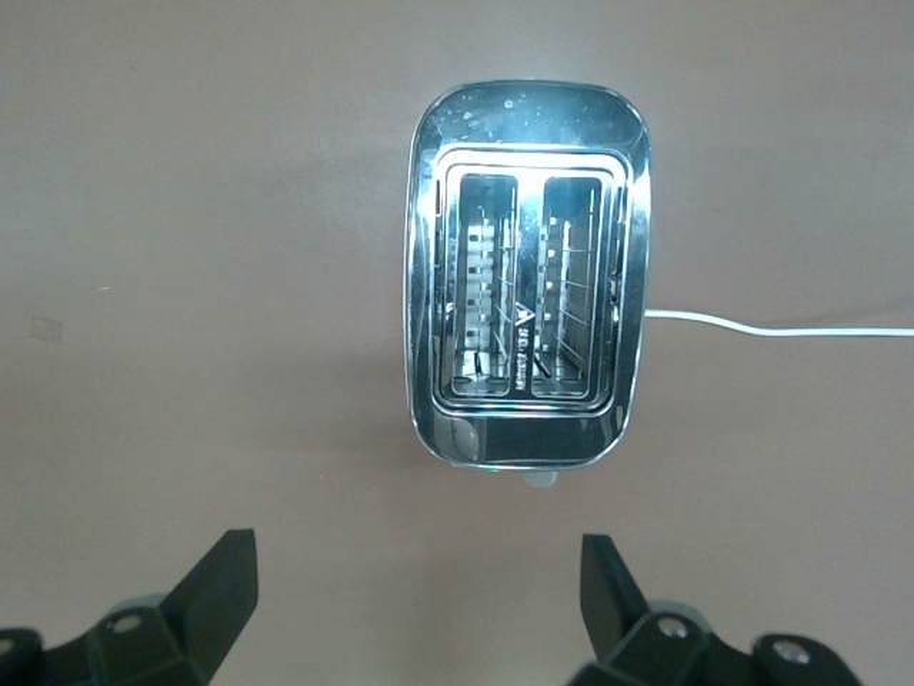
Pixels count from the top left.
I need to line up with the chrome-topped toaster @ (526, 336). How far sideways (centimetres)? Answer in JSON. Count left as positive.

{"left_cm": -5.5}

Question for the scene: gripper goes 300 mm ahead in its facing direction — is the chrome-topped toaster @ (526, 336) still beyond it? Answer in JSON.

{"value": false}

